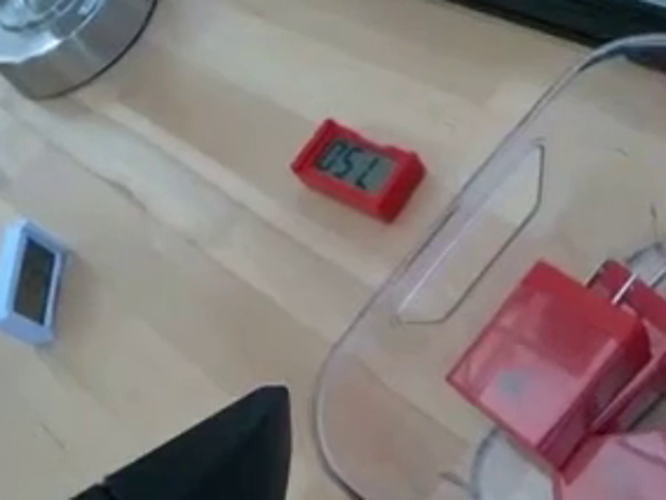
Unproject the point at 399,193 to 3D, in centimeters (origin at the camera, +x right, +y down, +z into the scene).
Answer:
(3.3, -2.7, 37.0)

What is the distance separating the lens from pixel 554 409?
9.43 inches

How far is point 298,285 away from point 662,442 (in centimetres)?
19.4

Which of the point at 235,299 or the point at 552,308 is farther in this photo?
the point at 235,299

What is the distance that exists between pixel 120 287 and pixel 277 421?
0.352m

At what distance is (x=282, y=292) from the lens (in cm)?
38.3

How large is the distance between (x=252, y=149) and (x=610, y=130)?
0.651 ft

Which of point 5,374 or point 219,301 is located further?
point 5,374

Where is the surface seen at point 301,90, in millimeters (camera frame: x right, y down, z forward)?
(-17, -91, 446)

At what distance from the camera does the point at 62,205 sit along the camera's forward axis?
49.2cm

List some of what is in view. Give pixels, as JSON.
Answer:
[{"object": "clear tray", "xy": [615, 62]}]

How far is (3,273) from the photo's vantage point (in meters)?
0.428

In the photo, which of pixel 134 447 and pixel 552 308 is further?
pixel 134 447

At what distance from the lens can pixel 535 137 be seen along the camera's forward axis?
0.359m

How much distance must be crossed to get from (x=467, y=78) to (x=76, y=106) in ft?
0.907

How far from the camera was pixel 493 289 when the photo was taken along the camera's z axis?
332 mm

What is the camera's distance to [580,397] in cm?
24.0

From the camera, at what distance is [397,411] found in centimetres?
32.5
